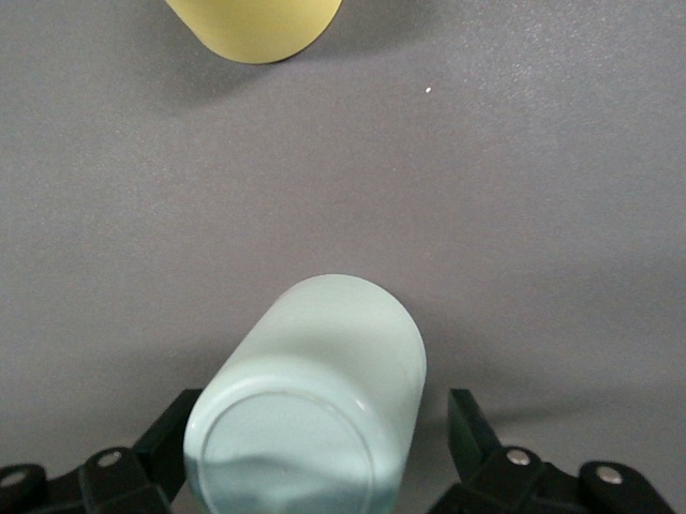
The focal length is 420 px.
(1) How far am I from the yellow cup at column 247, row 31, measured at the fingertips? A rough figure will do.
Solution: Looks like 15 cm.
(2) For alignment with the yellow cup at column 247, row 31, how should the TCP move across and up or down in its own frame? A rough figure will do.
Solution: Go 3 cm left and 14 cm up.
